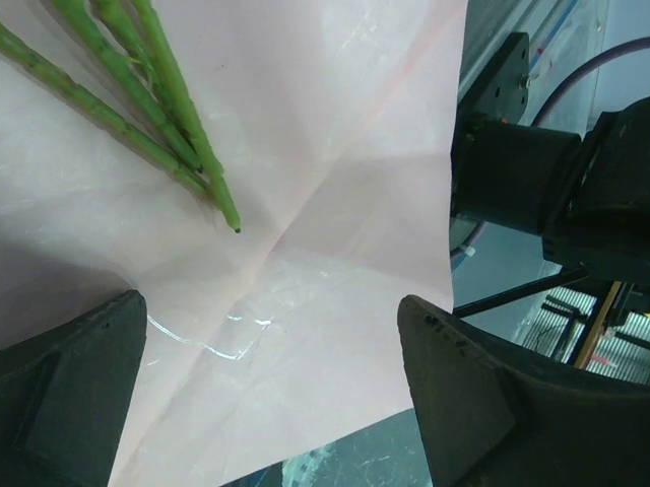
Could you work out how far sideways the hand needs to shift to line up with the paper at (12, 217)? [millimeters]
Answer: The lateral offset of the paper at (12, 217) from the gripper fingertips is 67 mm left.
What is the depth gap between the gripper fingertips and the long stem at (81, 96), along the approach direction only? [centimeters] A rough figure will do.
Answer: The gripper's remaining advance to be level with the long stem at (81, 96) is 2 cm.
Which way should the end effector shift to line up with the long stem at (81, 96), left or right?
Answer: Relative to my fingers, the long stem at (81, 96) is on my left.
